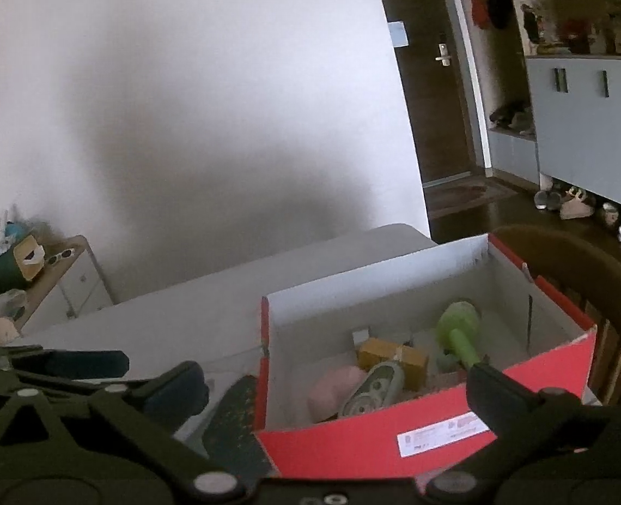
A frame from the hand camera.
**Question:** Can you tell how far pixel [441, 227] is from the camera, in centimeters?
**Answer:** 229.4 cm

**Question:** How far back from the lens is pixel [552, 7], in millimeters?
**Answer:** 1762 mm

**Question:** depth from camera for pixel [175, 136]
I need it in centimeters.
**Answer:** 124.1 cm

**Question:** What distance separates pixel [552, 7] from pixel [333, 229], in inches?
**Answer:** 75.3 in

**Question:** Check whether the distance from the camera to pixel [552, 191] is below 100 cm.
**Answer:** No

